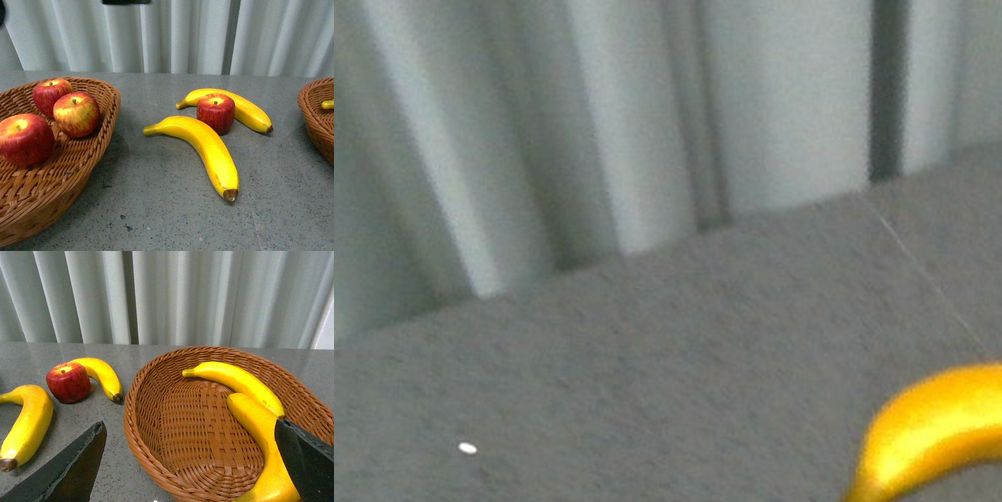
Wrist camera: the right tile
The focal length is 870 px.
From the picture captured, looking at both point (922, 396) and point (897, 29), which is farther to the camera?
point (897, 29)

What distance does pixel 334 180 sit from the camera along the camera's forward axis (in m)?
0.46

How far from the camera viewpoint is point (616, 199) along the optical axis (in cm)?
49.4

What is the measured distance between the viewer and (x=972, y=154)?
1.781ft

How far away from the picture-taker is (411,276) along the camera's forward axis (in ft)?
1.68

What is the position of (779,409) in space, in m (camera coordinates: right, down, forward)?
(0.052, 0.073, 0.397)

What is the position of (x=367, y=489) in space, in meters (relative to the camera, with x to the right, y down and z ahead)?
(-0.131, 0.106, 0.392)

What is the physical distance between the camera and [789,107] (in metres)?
0.50

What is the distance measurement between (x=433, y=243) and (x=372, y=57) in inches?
4.33

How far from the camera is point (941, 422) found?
1.119ft

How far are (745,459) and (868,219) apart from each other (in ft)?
0.61

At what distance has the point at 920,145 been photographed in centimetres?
52.9

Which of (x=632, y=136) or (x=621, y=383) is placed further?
(x=632, y=136)

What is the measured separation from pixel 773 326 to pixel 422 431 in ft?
0.58

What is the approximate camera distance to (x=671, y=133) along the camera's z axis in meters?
0.48

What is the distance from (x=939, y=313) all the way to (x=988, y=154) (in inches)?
6.14

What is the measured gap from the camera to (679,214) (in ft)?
1.67

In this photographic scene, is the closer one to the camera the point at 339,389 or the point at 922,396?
the point at 922,396

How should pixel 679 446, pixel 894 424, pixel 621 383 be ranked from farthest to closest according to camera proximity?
pixel 621 383, pixel 679 446, pixel 894 424

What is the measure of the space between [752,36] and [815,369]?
18.6 centimetres

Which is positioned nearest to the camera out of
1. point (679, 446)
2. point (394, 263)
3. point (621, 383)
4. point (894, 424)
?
point (894, 424)

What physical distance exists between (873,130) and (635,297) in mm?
189

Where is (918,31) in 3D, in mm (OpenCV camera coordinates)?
(138, -120, 481)
